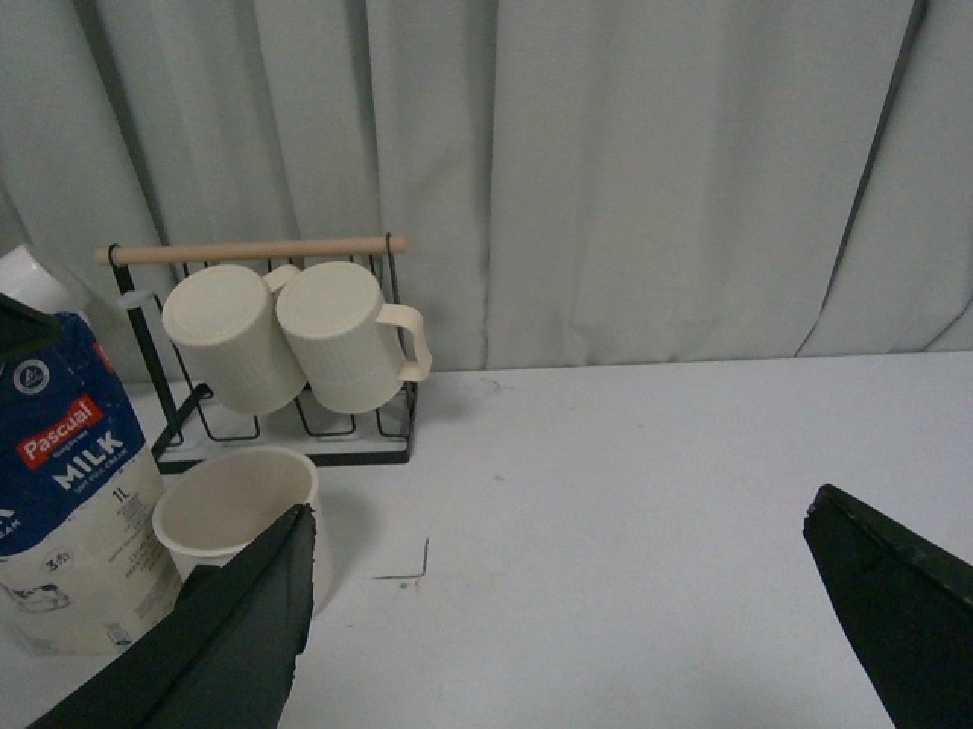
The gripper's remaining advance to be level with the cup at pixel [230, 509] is 225 millimeters.
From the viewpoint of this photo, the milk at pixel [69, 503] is 300 millimeters away.
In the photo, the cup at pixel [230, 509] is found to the left of the gripper.
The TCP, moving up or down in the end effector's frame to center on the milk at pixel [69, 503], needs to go 137 millimeters down.
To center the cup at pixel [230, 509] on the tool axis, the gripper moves 180 millimeters left and 211 millimeters down.
